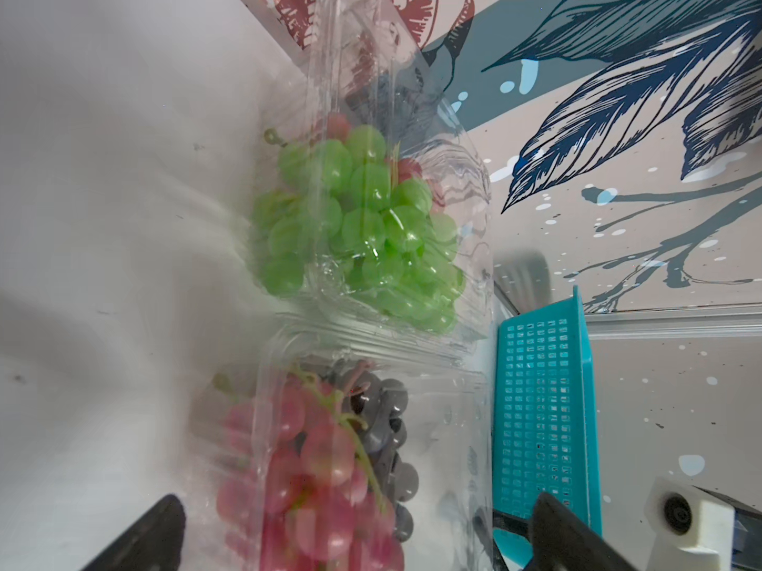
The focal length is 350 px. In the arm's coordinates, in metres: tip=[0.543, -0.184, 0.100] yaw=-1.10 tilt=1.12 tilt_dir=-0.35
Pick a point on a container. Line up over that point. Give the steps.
Container: pixel (320, 553)
Spot straight below the gripper: (279, 491)
Gap right in the picture ~ 0.008 m
Gap up in the picture ~ -0.017 m
Picture right, in the arm's axes = (cos(yaw), sin(yaw)) = (cos(-1.10), sin(-1.10)) = (0.454, -0.891)
Picture up, in the arm's axes = (-sin(yaw), cos(yaw)) = (0.891, 0.454)
Move = gap right * picture right + gap up * picture up = 0.008 * (0.454, -0.891) + (-0.017) * (0.891, 0.454) = (-0.012, -0.015) m
New position = tip + move = (0.543, -0.184) + (-0.012, -0.015) = (0.531, -0.199) m
Distance to move = sqrt((-0.012)**2 + (-0.015)**2) = 0.019 m
Lined up already (within 0.02 m)? 0.019 < 0.02, so yes
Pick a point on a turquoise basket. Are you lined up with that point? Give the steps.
Turquoise basket: pixel (544, 397)
Spot straight below the gripper: (279, 491)
Gap right in the picture ~ 0.418 m
Gap up in the picture ~ 0.013 m
Picture right, in the arm's axes = (cos(yaw), sin(yaw)) = (cos(-1.10), sin(-1.10)) = (0.454, -0.891)
Picture up, in the arm's axes = (-sin(yaw), cos(yaw)) = (0.891, 0.454)
Move = gap right * picture right + gap up * picture up = 0.418 * (0.454, -0.891) + 0.013 * (0.891, 0.454) = (0.201, -0.367) m
New position = tip + move = (0.543, -0.184) + (0.201, -0.367) = (0.744, -0.551) m
Distance to move = sqrt(0.201**2 + (-0.367)**2) = 0.418 m
Lined up (within 0.02 m)? 0.418 >= 0.02, so no
